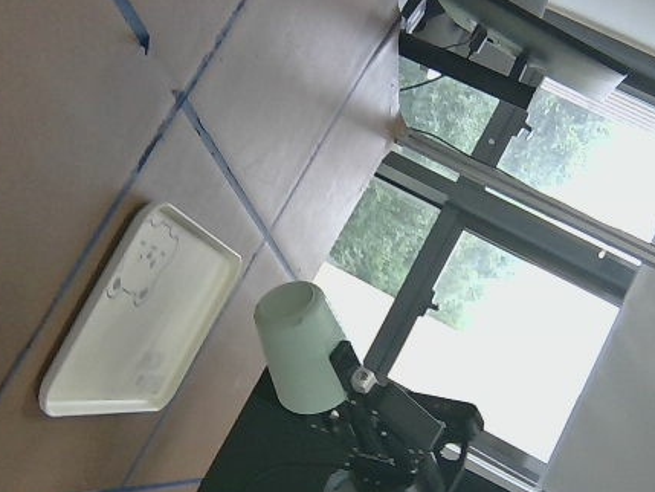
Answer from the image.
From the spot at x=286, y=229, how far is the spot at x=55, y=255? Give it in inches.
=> I get 21.3 in.
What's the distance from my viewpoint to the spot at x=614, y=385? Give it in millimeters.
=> Close to 2268 mm.
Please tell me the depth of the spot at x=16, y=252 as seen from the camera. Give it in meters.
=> Its depth is about 0.529 m.
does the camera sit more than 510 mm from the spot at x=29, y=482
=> Yes
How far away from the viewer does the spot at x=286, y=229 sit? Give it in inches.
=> About 43.2 in.
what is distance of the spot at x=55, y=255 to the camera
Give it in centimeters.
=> Looks like 57.7 cm.
